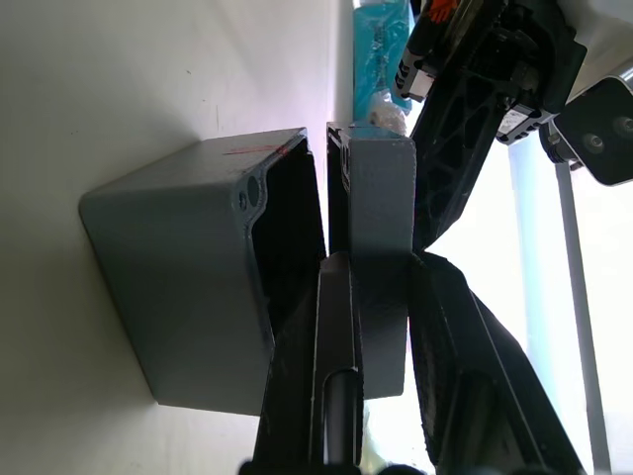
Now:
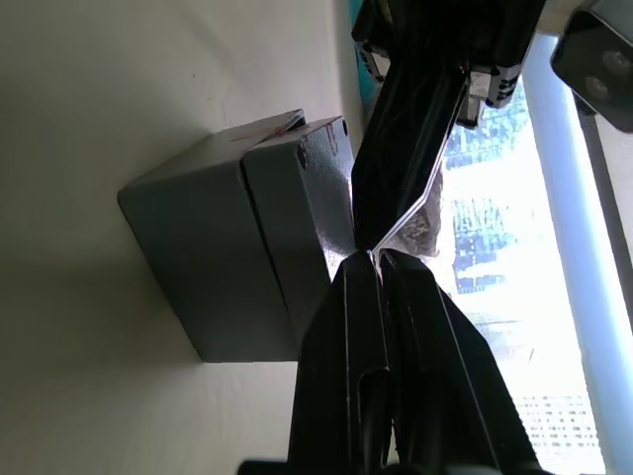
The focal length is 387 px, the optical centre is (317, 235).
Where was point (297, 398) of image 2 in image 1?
on the gripper
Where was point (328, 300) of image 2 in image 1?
on the gripper
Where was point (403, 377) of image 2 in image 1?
on the gripper
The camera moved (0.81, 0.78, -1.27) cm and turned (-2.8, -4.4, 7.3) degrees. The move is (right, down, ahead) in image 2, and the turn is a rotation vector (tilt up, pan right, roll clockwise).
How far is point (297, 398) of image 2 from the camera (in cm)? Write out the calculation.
Same point in image 1: it moves with the camera, so can't triangulate
Depth ≈ 6.1 cm
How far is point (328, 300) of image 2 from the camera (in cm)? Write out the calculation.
Same point in image 1: it moves with the camera, so can't triangulate
Depth ≈ 7.7 cm
